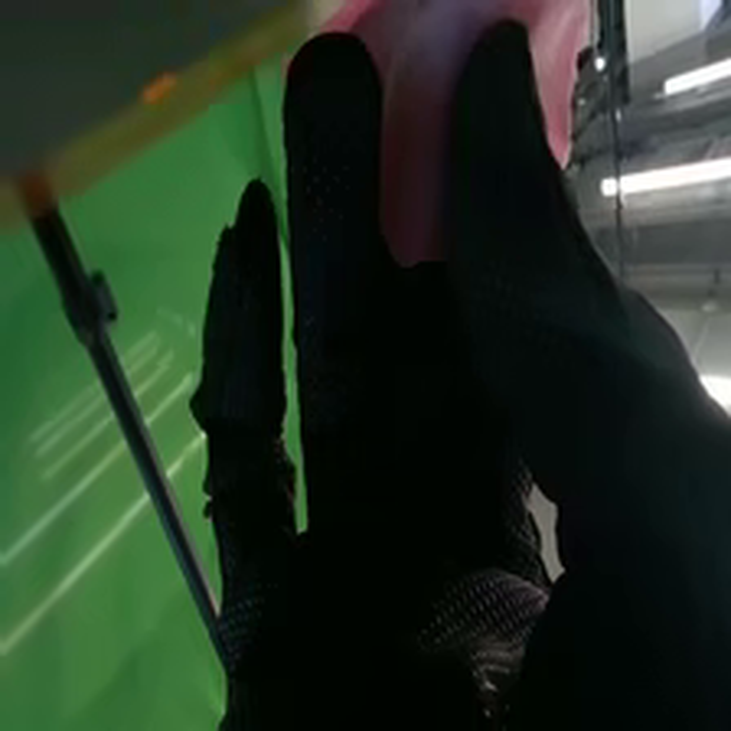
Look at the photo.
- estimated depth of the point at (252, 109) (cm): 122.6
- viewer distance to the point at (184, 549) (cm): 40.6
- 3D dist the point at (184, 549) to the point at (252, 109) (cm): 102.8
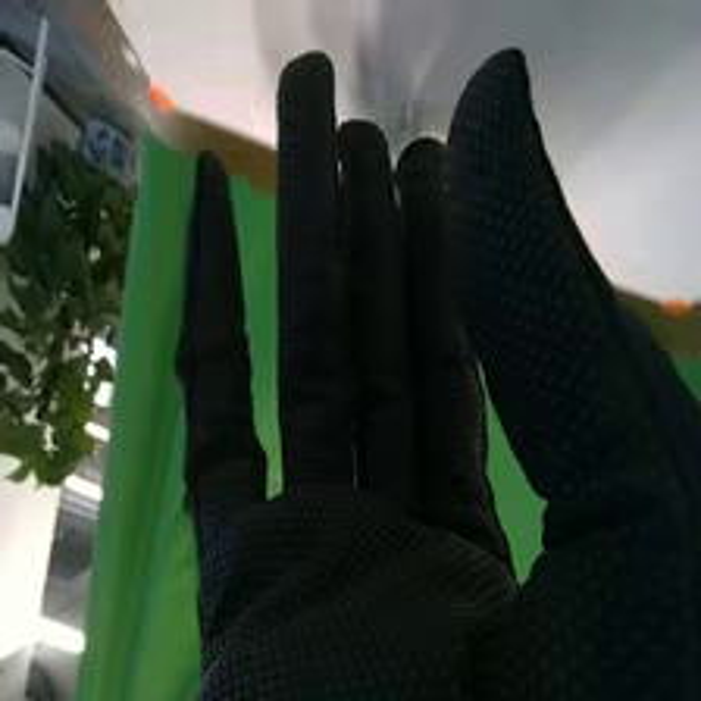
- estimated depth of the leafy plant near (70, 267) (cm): 221.1
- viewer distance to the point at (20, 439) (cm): 218.0
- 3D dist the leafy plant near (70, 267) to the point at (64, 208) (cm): 21.8
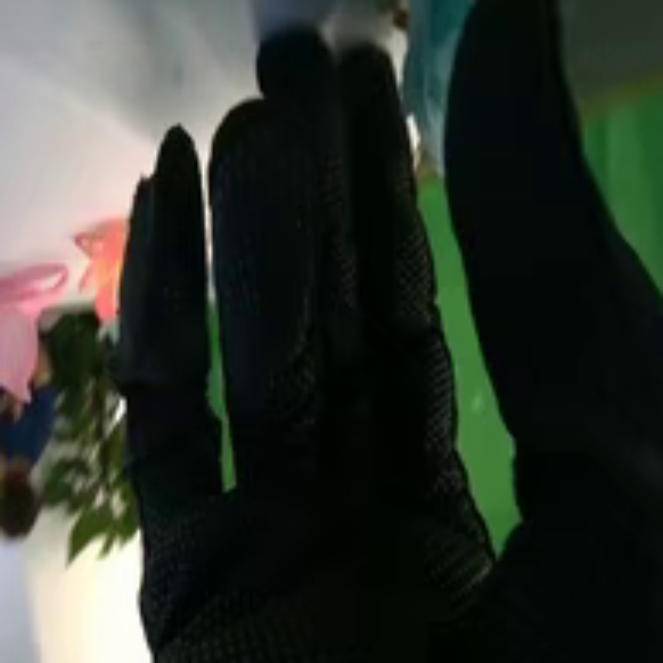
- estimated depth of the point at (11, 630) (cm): 235.9
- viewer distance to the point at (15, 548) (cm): 237.3
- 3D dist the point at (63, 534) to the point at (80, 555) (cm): 16.7
